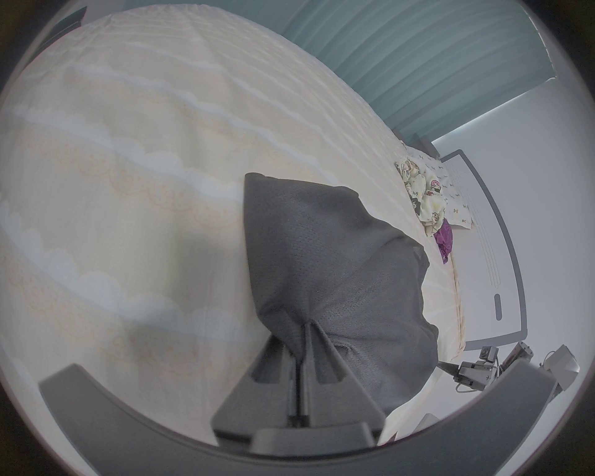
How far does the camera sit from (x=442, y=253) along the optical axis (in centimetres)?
56.9

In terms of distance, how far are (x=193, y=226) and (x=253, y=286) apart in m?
0.05

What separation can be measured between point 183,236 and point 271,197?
0.06 metres

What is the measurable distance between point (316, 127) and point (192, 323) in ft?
0.82

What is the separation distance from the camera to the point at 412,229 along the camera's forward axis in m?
0.34

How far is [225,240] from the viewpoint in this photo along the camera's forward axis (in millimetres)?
85

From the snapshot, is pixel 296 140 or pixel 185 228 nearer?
pixel 185 228

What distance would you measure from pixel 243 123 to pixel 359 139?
0.28 metres

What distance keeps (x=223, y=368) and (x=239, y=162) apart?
0.414ft

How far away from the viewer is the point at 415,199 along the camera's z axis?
16.18 inches

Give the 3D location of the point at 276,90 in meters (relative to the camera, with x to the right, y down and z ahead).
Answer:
(-0.027, -0.205, 0.173)

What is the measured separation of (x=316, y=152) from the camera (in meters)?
0.17

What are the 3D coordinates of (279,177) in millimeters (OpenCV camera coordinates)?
(-14, -49, 124)

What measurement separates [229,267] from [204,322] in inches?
1.21

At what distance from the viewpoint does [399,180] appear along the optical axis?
0.42 metres

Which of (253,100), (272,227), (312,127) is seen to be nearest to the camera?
(272,227)

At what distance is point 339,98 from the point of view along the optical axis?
0.37m

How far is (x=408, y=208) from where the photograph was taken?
377 millimetres

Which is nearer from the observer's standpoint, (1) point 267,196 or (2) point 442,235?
(1) point 267,196

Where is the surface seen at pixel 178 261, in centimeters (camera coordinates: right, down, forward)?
(-5.8, 1.1, 6.7)

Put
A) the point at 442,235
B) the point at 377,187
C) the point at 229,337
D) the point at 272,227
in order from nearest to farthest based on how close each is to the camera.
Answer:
the point at 229,337, the point at 272,227, the point at 377,187, the point at 442,235

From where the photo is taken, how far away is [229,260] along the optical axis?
0.08 metres
